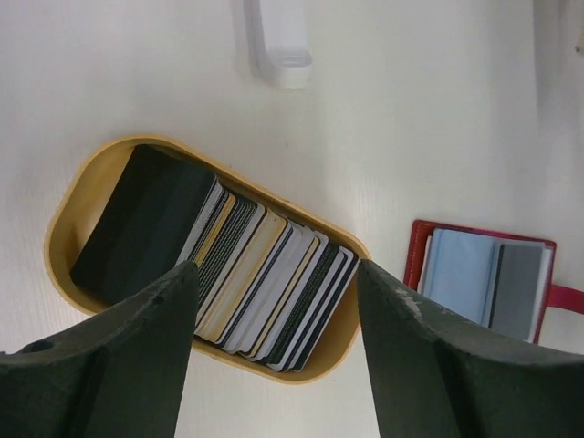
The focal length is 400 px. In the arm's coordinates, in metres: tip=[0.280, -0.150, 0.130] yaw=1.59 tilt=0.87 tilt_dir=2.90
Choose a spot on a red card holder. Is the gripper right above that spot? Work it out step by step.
Red card holder: pixel (567, 298)
Going straight down, the gripper lands at: (235, 244)
Offset right in the image ~ 0.328 m
Offset up in the image ~ -0.069 m
Image right, in the arm's axes = (cos(yaw), sin(yaw)) = (cos(1.59), sin(1.59)) = (-0.019, 1.000)
Image up, in the arm's axes = (-sin(yaw), cos(yaw)) = (-1.000, -0.019)
Move = offset right * image right + offset up * image up = 0.328 * (-0.019, 1.000) + (-0.069) * (-1.000, -0.019) = (0.063, 0.329) m
Target = tip + move = (0.280, -0.150) + (0.063, 0.329) = (0.343, 0.179) m
Length of the move = sqrt(0.063**2 + 0.329**2) = 0.335 m
Lined up (within 0.02 m)? 0.335 >= 0.02, so no
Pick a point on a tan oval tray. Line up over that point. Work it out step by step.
Tan oval tray: pixel (75, 219)
Going straight down, the gripper lands at: (235, 244)
Offset right in the image ~ -0.087 m
Offset up in the image ~ 0.015 m
Image right, in the arm's axes = (cos(yaw), sin(yaw)) = (cos(1.59), sin(1.59)) = (-0.019, 1.000)
Image up, in the arm's axes = (-sin(yaw), cos(yaw)) = (-1.000, -0.019)
Move = offset right * image right + offset up * image up = -0.087 * (-0.019, 1.000) + 0.015 * (-1.000, -0.019) = (-0.013, -0.087) m
Target = tip + move = (0.280, -0.150) + (-0.013, -0.087) = (0.267, -0.237) m
Length of the move = sqrt((-0.013)**2 + (-0.087)**2) = 0.088 m
Lined up already (within 0.02 m)? 0.088 >= 0.02, so no
